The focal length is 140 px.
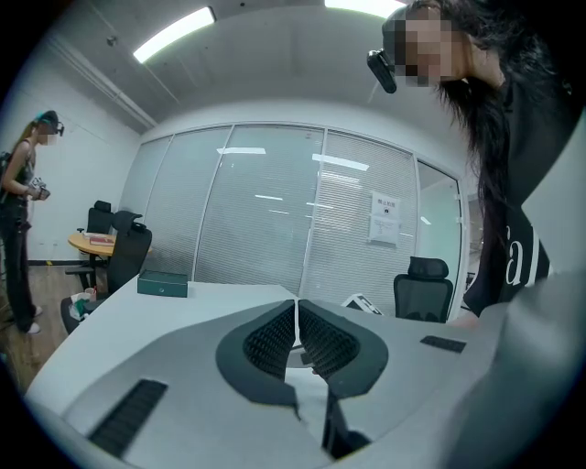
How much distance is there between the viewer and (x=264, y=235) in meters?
1.199

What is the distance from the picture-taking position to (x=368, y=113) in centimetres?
126.8

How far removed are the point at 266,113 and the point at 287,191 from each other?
1.103 meters

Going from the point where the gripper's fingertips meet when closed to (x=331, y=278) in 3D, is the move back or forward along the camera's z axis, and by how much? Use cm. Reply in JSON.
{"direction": "forward", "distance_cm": 102.7}

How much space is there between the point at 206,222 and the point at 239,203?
1.292ft

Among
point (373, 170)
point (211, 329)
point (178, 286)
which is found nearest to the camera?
point (211, 329)

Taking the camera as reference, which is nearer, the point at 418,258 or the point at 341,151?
the point at 418,258

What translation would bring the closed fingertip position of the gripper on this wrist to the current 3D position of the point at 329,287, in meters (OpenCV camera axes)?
(0.296, 0.407, 1.021)

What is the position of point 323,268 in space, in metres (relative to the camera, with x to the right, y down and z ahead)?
(0.254, 0.299, 1.148)

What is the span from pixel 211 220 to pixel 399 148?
217.4 centimetres

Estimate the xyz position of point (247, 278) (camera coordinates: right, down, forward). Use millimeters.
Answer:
(-414, 403, 1171)

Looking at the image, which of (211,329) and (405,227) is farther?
(405,227)

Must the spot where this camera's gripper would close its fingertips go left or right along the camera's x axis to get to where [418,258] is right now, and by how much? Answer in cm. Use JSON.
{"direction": "right", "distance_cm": 92.0}

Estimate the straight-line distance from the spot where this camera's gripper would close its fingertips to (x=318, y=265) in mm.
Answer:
1083

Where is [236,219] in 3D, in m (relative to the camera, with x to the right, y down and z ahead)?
(-0.533, -0.136, 1.226)

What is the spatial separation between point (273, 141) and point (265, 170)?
365mm

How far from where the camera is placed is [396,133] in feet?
4.051

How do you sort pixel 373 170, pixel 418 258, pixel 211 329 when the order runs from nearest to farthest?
pixel 211 329, pixel 418 258, pixel 373 170

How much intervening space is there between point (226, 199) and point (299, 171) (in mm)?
755

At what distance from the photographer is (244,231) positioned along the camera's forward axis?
3.976 feet

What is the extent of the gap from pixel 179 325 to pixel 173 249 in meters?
1.307

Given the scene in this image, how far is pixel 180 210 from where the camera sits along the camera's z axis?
1.270m

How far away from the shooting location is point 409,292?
77.1cm

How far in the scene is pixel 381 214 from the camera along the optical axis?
1.160m

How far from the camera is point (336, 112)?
1286 millimetres

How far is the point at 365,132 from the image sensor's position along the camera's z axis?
1.251 m

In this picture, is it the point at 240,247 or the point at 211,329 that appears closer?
the point at 211,329
